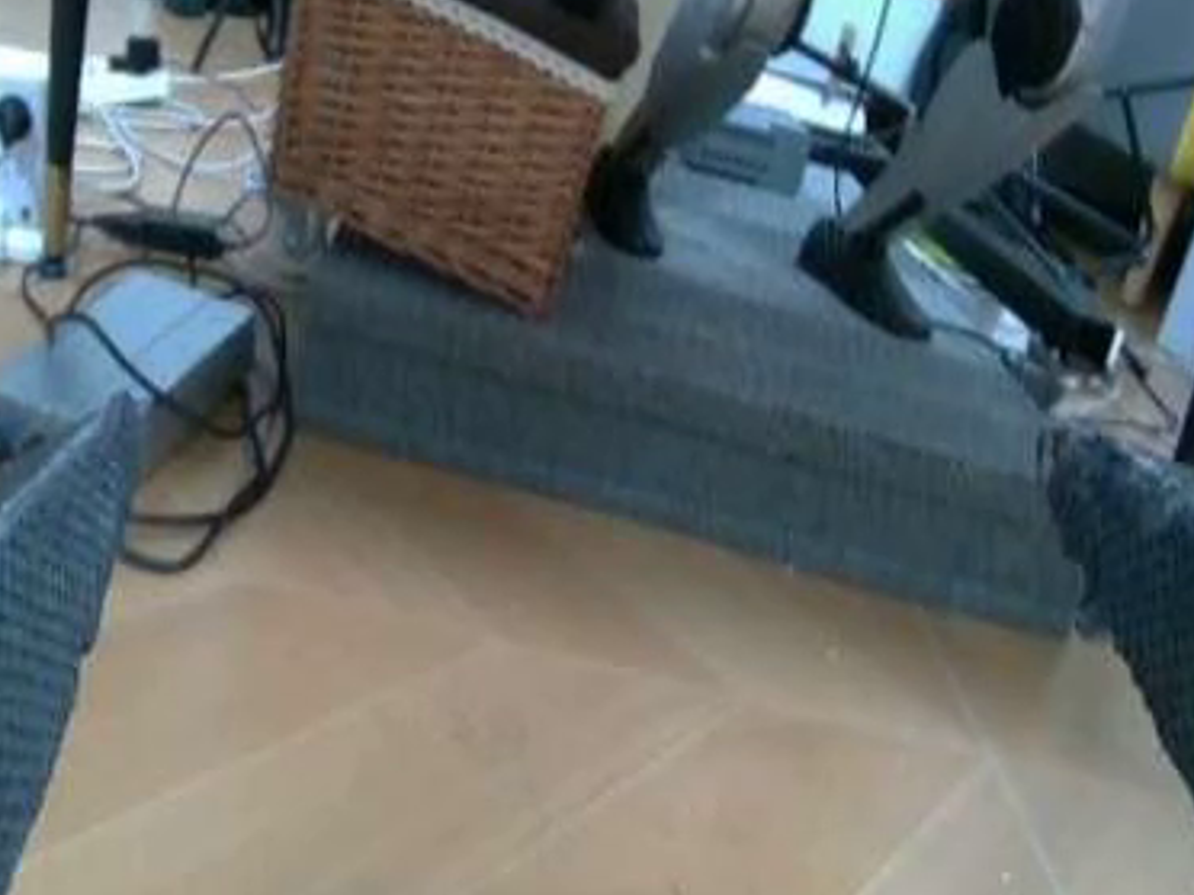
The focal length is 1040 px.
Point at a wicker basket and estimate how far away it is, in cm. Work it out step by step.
Location: (438, 129)
Edges: (289, 60), (579, 198)
Size in pixels = √((579 - 289)² + (198 - 60)²) = 321 px
Physical size ≈ 28.2 cm
Distance from the camera = focal length × physical size / size in pixels = 1040 × 28.2 / 321 = 91.4 cm
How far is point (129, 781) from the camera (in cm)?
61.9
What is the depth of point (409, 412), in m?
0.96
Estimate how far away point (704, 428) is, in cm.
94.6
